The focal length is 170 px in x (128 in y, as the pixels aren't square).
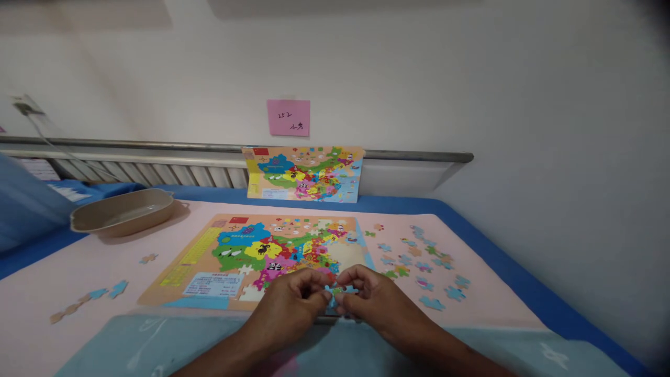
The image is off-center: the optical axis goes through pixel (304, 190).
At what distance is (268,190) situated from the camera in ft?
2.16

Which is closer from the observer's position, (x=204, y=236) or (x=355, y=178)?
(x=204, y=236)

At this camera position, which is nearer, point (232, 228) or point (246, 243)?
point (246, 243)

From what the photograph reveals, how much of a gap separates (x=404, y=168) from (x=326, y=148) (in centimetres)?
33.9

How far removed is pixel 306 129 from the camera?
0.59m

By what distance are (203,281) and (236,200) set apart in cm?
37.8

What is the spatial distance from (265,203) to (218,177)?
0.29 m

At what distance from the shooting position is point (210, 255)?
395 mm

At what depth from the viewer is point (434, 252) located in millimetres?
397

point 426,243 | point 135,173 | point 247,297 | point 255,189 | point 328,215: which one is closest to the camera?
point 247,297

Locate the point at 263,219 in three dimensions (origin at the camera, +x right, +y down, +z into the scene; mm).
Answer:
(-130, 122, 525)

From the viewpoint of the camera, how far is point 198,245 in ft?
1.40

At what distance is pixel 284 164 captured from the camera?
0.61 m

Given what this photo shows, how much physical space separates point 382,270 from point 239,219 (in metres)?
0.42

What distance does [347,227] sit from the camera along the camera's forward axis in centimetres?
48.6

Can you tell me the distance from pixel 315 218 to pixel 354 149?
0.33 meters

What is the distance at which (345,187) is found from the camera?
24.14 inches

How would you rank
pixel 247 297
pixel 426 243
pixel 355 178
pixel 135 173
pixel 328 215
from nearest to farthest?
pixel 247 297
pixel 426 243
pixel 328 215
pixel 355 178
pixel 135 173

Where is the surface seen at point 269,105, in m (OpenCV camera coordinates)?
(-0.117, -0.373, 0.542)

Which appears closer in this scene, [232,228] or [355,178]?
[232,228]

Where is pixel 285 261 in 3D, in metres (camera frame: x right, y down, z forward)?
(-0.043, 0.215, 0.374)

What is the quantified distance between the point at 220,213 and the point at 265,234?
21.2 cm

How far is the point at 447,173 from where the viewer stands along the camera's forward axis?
2.062 feet
